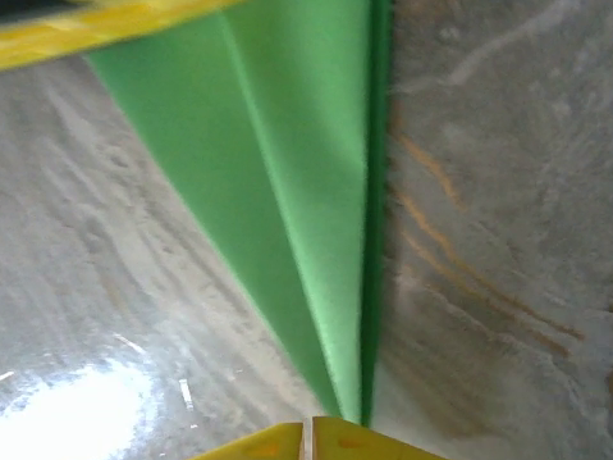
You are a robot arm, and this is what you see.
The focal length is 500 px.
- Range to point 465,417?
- 3.5 in
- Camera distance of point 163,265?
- 5.2 in
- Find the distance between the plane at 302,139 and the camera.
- 3.7 in
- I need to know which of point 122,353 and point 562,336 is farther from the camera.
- point 122,353
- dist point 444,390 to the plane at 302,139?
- 2.1 in
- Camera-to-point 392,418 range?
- 3.9 in
